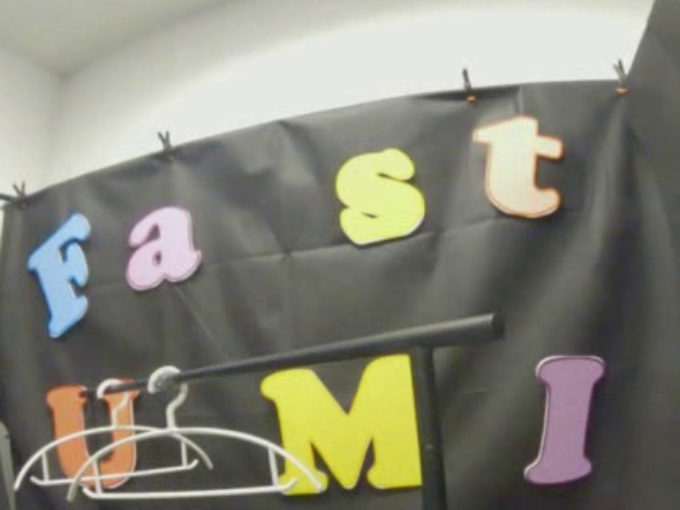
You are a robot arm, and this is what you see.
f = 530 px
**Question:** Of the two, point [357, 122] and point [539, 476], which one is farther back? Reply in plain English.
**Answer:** That's point [357, 122].

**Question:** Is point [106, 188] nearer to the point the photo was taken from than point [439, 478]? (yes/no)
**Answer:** no

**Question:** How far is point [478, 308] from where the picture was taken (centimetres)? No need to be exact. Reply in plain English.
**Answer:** 102 centimeters.

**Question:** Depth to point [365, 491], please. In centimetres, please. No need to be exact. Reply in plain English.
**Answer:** About 92 centimeters from the camera.

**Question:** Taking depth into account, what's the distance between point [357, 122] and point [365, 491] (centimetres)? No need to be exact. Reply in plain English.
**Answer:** I get 96 centimeters.

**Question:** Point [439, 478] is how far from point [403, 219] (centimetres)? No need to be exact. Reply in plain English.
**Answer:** Just about 85 centimeters.

